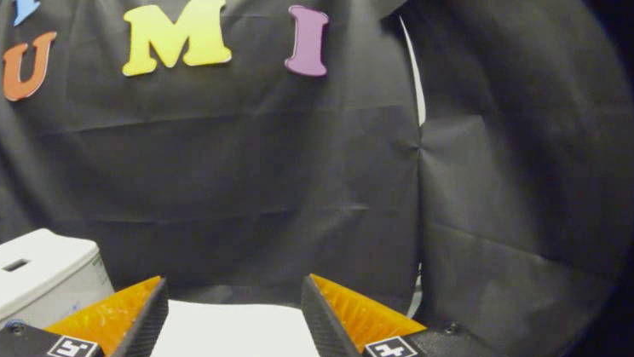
the surface at (345, 221) or the surface at (248, 21) farther away	surface at (345, 221)
the surface at (458, 248) or the surface at (229, 247) farther away	surface at (229, 247)
the surface at (423, 36) depth from viewpoint (cm)	74.9
the surface at (206, 140) depth (from camera) (cm)	86.1
the surface at (457, 238) depth (cm)	81.1
